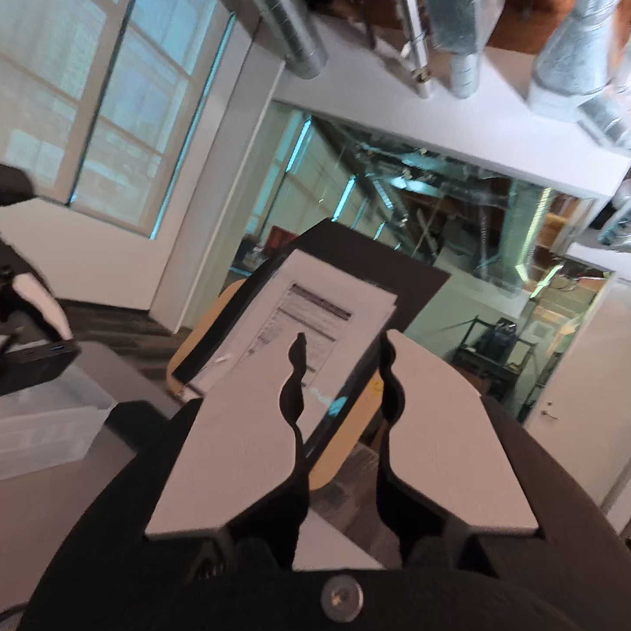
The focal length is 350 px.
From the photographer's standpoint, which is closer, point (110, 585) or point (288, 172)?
point (110, 585)

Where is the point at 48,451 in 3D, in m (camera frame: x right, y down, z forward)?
(-0.347, 0.183, 0.481)

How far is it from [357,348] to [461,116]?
289.4cm

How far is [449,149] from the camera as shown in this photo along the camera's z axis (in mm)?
2759

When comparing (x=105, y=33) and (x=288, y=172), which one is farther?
(x=288, y=172)

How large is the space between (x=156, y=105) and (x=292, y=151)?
180.3 cm

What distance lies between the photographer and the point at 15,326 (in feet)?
1.227

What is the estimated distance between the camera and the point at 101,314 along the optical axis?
3.256 meters

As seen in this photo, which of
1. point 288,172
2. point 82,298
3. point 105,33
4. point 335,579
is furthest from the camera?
point 288,172

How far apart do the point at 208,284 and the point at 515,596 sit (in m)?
4.004

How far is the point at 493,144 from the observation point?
2.606 meters

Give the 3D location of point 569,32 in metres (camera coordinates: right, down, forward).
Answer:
(1.376, -1.499, 1.937)

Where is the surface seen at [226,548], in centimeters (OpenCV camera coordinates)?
(-1.6, 4.2, 6.1)

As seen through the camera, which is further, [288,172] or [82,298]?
[288,172]

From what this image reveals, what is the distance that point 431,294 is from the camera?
1.932ft

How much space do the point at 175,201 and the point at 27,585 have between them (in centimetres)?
359.6

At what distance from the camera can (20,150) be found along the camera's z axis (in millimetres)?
2622

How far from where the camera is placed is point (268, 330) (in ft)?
1.914

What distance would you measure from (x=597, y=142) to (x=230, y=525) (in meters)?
3.159

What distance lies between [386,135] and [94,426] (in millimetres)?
3180

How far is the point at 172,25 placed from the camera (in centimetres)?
306.5

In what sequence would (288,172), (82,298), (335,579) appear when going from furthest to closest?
(288,172), (82,298), (335,579)

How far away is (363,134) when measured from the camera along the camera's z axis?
13.135 feet
